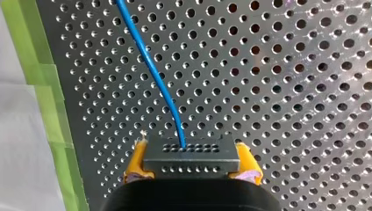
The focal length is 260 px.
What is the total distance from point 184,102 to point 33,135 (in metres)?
0.233

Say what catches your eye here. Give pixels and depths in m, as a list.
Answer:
- black connector (191, 155): 0.112 m

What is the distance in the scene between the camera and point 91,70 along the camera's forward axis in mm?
309

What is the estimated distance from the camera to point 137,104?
311 millimetres

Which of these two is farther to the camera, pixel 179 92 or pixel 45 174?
pixel 45 174

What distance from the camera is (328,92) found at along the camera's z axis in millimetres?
255

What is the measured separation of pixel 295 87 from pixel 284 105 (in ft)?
0.066

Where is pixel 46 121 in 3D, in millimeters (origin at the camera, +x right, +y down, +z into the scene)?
(-190, 12, 357)

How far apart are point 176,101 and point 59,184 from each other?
23.8 centimetres

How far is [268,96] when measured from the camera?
271mm

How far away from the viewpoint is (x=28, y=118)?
14.37 inches

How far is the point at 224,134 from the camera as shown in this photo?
29.9 cm

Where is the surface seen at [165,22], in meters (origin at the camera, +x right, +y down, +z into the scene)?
(-0.022, -0.091, 0.267)

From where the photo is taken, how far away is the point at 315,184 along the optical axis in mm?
295

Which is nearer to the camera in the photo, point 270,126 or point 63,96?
point 270,126

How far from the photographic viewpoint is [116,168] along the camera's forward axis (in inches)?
14.06

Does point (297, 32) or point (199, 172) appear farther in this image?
point (297, 32)

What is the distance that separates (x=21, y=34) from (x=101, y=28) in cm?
10.8
